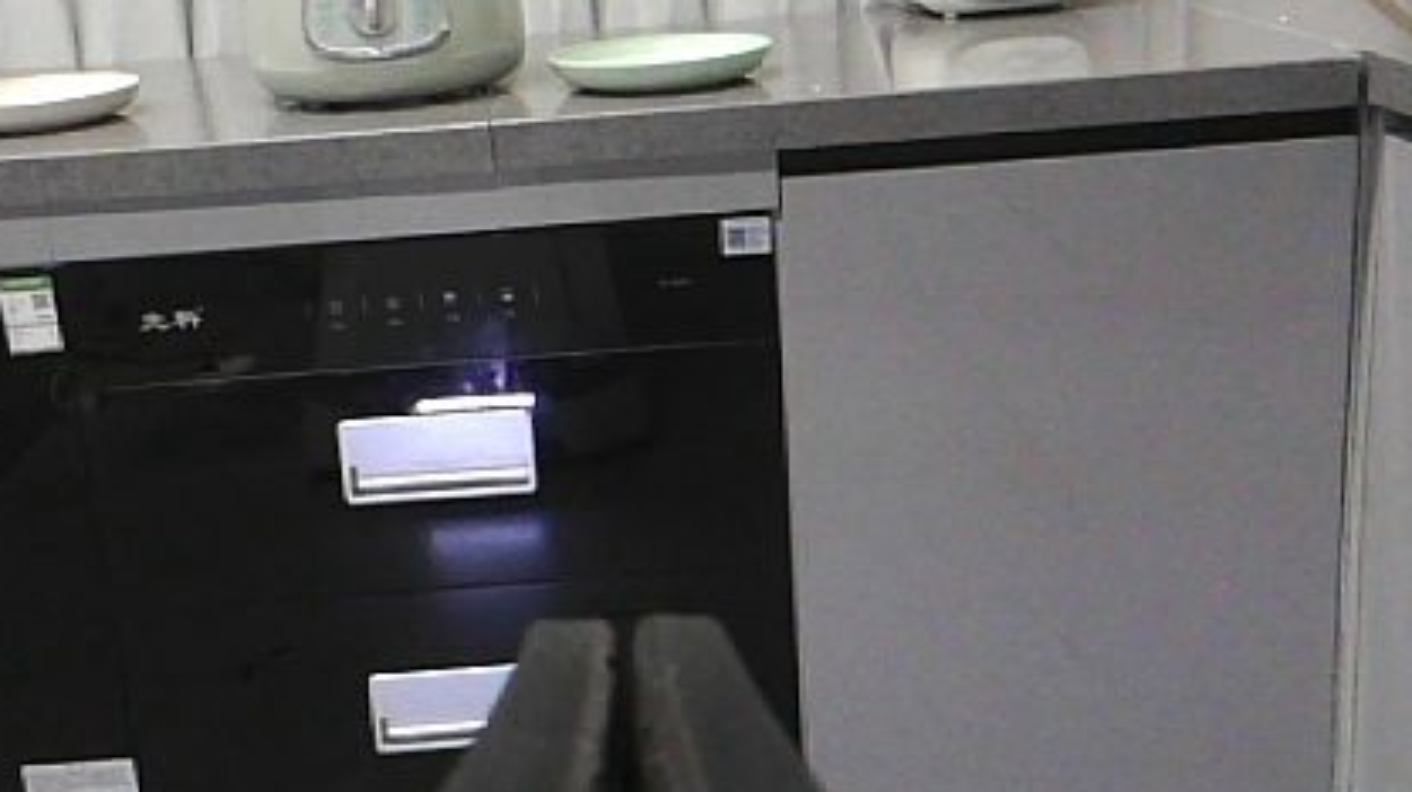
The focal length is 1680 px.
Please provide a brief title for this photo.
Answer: Kitchen Counter and Black Drawer Appliance
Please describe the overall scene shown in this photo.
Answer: The photo shows a kitchen counter with a grey worktop on which dishes and a pale green appliance are placed. Beneath the worktop are a glossy black built-in unit with recessed, light-coloured handles and a plain grey cabinet panel. The dark jaws of a gripper extend into view from the bottom edge.
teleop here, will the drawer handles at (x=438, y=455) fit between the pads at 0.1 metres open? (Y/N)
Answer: Y
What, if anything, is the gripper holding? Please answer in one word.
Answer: Nothing
